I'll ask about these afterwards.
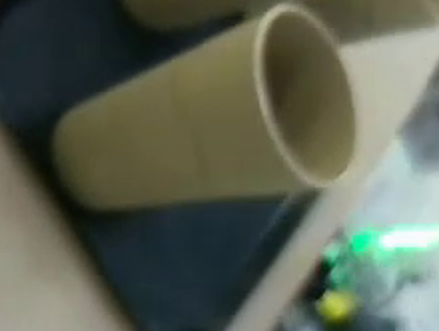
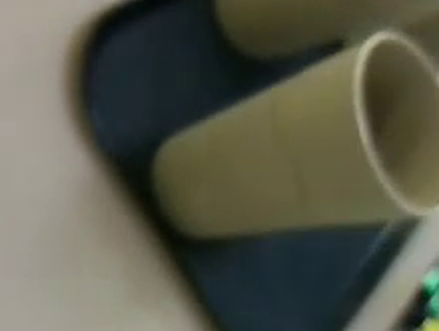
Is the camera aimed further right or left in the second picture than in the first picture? left
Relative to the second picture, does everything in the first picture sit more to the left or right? left
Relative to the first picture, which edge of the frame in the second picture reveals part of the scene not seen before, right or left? left
